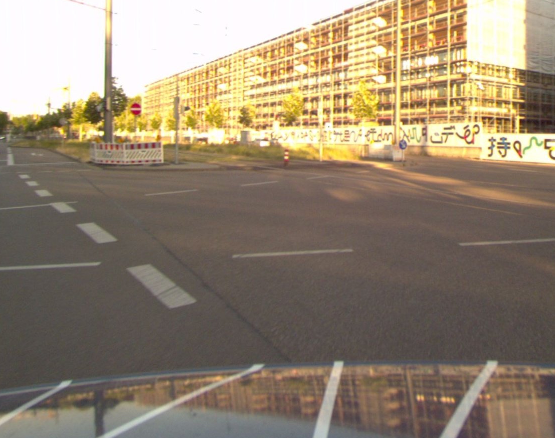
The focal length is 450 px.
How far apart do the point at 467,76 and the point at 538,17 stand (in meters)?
15.8

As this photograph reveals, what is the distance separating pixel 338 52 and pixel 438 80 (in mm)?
18770

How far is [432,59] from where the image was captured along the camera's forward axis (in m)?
48.4

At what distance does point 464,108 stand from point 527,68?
11.9m

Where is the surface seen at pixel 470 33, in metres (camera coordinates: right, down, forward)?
(20.66, -19.55, 43.42)

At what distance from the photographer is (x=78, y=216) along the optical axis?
976 centimetres

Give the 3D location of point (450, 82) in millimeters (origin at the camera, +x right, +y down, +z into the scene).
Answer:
(20132, -15532, 48542)

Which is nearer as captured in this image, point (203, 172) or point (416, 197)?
point (416, 197)

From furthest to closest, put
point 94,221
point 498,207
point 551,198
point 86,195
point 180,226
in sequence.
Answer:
point 86,195, point 551,198, point 498,207, point 94,221, point 180,226

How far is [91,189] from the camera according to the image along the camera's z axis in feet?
47.4

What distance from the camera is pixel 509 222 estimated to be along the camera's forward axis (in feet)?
26.7

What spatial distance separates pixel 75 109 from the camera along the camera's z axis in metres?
51.6

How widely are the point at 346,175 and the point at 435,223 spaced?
9582 millimetres

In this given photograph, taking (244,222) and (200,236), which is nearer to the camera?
(200,236)

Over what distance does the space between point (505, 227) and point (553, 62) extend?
57.1 metres

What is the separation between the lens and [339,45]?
66998mm

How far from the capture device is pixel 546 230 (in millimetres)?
7453

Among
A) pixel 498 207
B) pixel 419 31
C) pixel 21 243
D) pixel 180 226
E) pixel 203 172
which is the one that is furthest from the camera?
pixel 419 31

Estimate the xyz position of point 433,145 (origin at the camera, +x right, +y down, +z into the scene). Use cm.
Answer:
(1446, -666, 3975)

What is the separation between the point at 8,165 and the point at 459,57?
142 ft

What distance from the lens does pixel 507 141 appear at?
104 feet

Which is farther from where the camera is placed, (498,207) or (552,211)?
(498,207)

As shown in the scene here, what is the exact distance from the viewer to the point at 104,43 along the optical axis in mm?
21376
